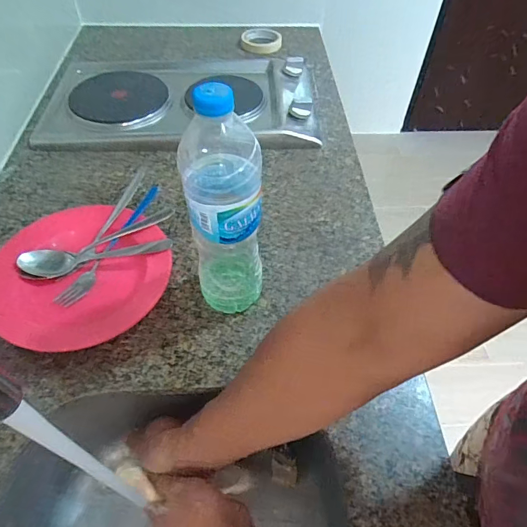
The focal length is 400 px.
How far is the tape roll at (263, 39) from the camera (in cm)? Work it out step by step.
Edge pixels: (239, 41), (282, 41)
Physical span ≈ 10.1 cm
Apparent span = 282 - 239 = 43 px
Distance from the camera = focal length * physical span / apparent span = 400 * 10.1 / 43 = 94.0 cm
